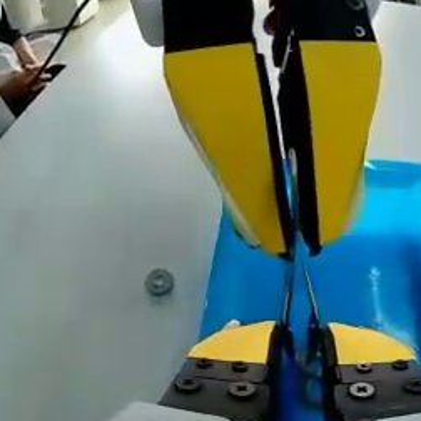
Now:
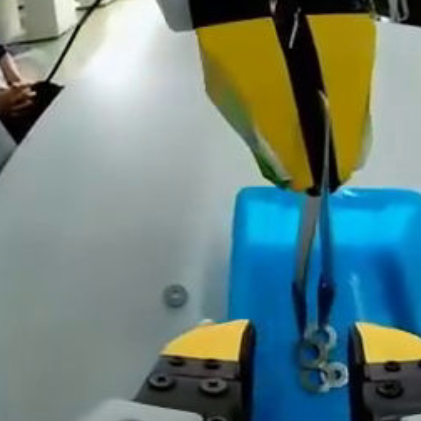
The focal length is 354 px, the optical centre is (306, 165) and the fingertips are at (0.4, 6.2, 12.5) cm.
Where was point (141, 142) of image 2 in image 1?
[139, 120]
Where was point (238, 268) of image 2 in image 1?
[223, 257]
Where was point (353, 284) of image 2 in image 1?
[372, 279]
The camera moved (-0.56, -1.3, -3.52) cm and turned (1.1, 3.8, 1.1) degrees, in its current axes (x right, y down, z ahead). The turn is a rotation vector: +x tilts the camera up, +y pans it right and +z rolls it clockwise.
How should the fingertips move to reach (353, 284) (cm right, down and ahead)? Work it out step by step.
Same point in image 1: (372, 279)
Lens distortion: small
Without the rotation = (372, 279) rotated by (-1.1, -3.8, -1.1) degrees = (351, 284)
Disparity in x = 351 - 353 = -2 px, too small to triangulate
Depth ≈ 22.3 cm
Right of the camera ≈ 3.1 cm
Down from the camera ≈ 7.9 cm
Offset = (right, down, depth) - fingertips = (3.1, 7.9, 22.3) - (0.4, 6.2, 12.5) = (2.7, 1.7, 9.8) cm
Between the fingers? no
